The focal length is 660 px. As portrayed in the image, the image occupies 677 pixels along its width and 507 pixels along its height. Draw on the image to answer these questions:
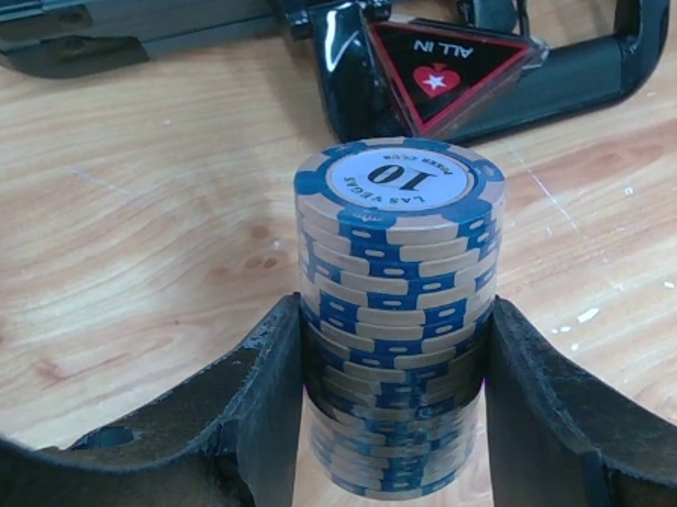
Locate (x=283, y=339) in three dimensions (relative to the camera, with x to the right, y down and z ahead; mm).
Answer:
(-10, 16, 123)

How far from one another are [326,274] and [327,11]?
11.3cm

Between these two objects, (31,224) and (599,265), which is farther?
(599,265)

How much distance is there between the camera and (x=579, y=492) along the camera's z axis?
3.2 cm

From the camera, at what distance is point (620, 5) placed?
9.23 inches

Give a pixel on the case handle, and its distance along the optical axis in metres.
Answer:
(568, 77), 0.229 metres

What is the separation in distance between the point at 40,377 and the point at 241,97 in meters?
0.113

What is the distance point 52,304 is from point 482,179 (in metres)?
0.156

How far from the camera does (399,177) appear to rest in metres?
0.121

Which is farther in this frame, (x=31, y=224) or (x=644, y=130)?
(x=644, y=130)

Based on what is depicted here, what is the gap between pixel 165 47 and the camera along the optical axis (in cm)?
22.1

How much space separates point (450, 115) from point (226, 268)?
0.091 meters

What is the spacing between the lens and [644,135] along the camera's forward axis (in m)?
0.256

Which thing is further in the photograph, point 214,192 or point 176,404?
point 214,192

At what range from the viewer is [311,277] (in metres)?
0.122

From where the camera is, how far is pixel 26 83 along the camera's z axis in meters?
0.229

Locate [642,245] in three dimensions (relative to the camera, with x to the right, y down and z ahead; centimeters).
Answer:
(12.0, -0.3, 24.8)

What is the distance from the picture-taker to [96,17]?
0.191 metres
